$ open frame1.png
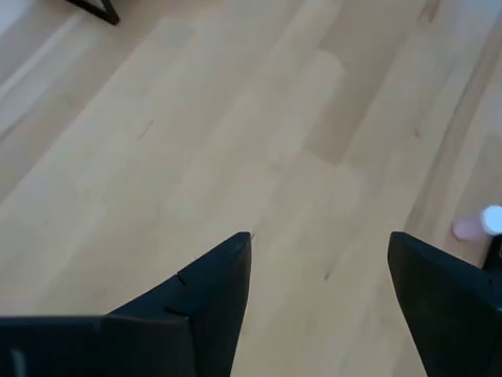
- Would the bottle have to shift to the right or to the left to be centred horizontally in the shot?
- left
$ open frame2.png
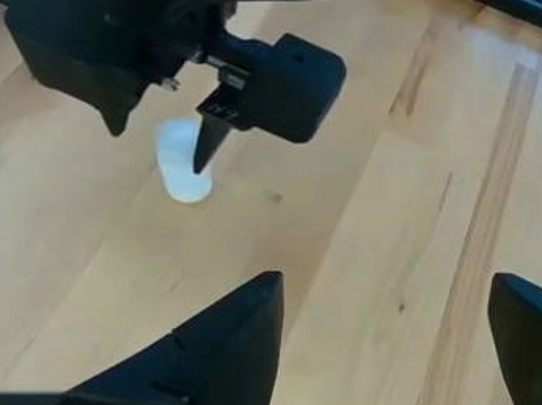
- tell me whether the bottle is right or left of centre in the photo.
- left
